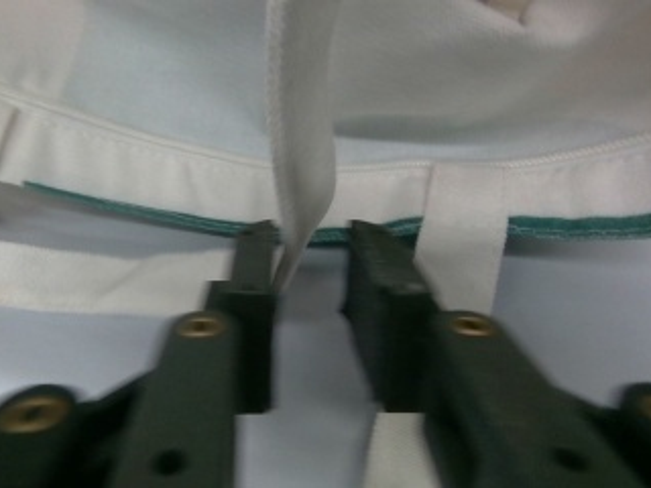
**Question:** Tell me the distance between the camera and the spot at (106,369). I need it in mm. Say it as you would aloud.
**Answer:** One hundred thirty-three millimetres.

**Question:** Who's farther from the camera here, the spot at (647,68) or the spot at (444,332)?
**Answer:** The spot at (647,68).

**Question:** Between the spot at (357,23) and the spot at (393,373), which is further from where the shot was taken?
**Answer:** The spot at (357,23).

**Question:** How far do you reckon the spot at (357,23) is from the spot at (426,157)? I need it in mm. Say it as you would aloud.
**Answer:** Fifty-one millimetres.

